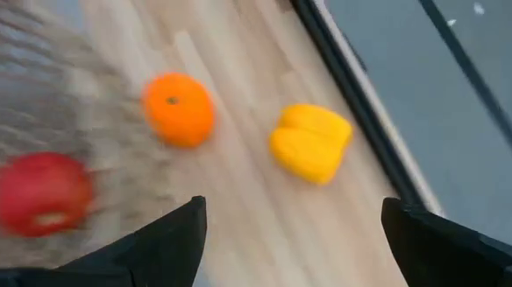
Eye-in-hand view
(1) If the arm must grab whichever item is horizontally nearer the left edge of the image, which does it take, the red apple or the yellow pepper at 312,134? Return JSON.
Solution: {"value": "the red apple"}
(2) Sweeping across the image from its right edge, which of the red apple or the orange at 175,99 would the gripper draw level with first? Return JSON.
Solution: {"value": "the orange"}
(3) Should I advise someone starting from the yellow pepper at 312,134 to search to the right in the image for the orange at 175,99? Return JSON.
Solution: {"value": "no"}
